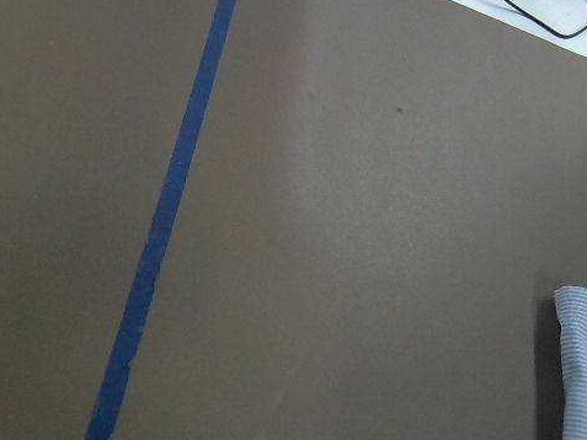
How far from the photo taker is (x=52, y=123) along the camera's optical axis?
282mm

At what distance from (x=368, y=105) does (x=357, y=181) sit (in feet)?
0.183

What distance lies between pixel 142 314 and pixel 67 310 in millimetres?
31

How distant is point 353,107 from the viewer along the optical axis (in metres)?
0.348

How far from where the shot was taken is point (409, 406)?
0.284 meters

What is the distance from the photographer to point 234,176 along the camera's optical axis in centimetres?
30.2

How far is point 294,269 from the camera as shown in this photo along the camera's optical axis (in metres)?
0.293

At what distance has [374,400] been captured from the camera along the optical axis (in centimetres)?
28.0

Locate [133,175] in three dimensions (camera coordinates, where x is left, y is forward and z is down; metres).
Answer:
(0.079, 0.285, -0.022)

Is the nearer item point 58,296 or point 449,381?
point 58,296

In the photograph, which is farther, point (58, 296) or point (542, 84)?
point (542, 84)

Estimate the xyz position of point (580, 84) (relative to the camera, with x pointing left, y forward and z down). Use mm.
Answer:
(-221, 429, -105)

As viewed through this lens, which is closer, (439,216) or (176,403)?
(176,403)

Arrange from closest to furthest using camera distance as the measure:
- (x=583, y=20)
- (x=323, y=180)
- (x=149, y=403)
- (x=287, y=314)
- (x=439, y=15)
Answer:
(x=149, y=403)
(x=287, y=314)
(x=323, y=180)
(x=439, y=15)
(x=583, y=20)

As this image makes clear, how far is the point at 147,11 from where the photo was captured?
325 millimetres

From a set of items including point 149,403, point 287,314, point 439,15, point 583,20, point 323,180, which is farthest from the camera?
point 583,20

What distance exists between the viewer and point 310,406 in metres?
0.268

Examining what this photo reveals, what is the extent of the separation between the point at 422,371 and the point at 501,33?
0.270 m

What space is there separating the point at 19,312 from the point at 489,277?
0.801 ft

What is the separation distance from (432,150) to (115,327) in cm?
21.3

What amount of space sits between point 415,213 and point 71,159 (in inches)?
7.34

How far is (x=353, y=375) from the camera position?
0.281 meters

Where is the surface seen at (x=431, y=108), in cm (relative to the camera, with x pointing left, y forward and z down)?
(-9.0, 36.9, -7.3)
